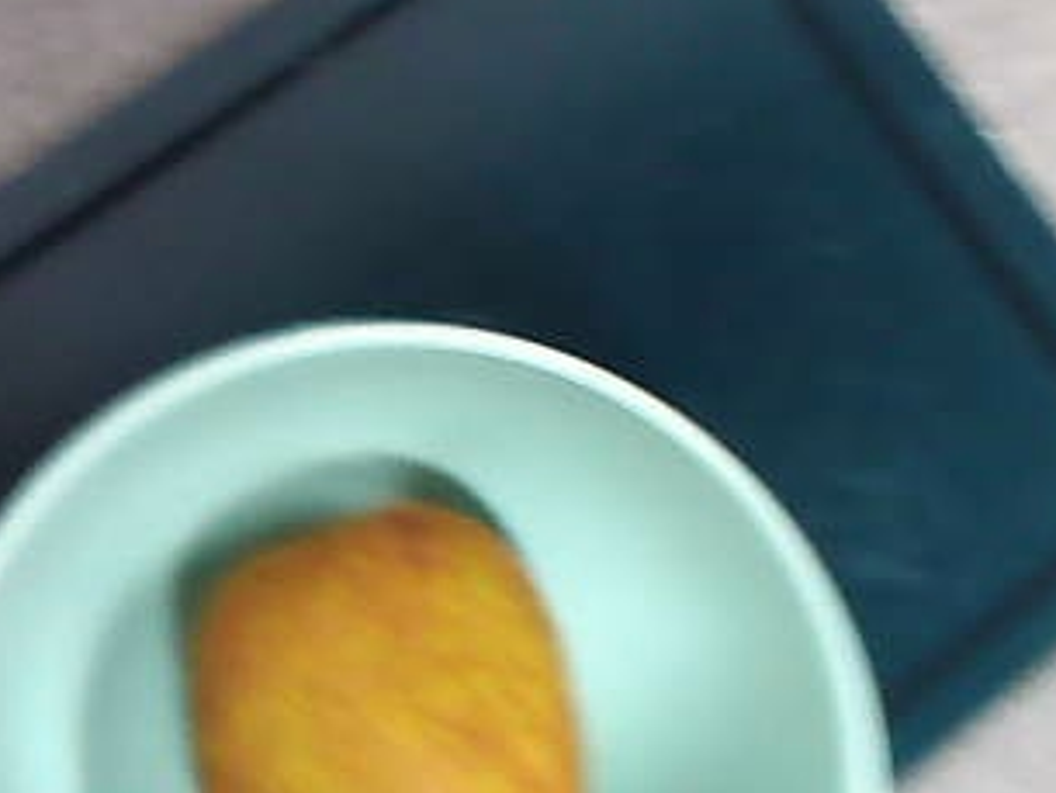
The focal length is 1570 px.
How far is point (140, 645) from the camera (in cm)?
23.0
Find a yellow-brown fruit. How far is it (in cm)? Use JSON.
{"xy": [389, 749], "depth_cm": 20.9}
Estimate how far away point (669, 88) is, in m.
0.269
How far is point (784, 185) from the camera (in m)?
0.269
